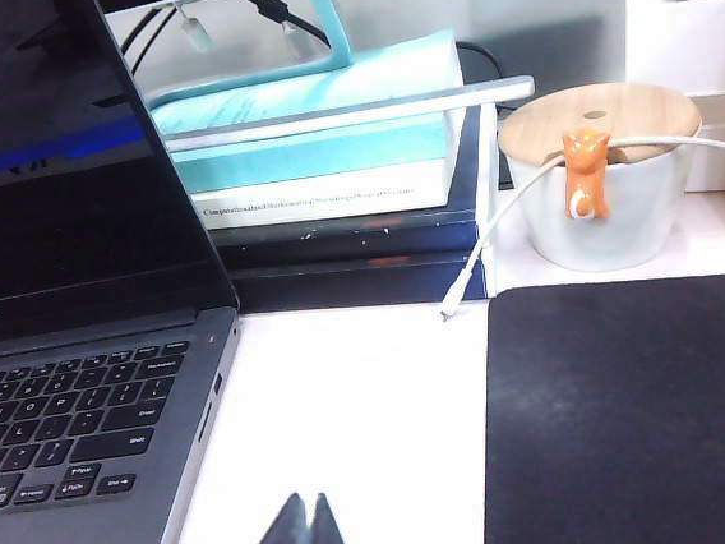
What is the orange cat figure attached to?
The orange cat figure is on the side of the white cup with the wooden lid.

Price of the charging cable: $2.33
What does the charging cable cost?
$2.33

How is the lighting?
The lighting is bright, with the white desk surface looking overexposed.

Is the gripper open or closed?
The gripper looks nearly closed, with its two tips close together.

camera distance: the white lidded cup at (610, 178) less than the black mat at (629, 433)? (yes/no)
No.

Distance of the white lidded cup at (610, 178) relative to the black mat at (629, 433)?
13 cm.

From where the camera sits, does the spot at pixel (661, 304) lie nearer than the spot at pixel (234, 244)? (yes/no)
Yes.

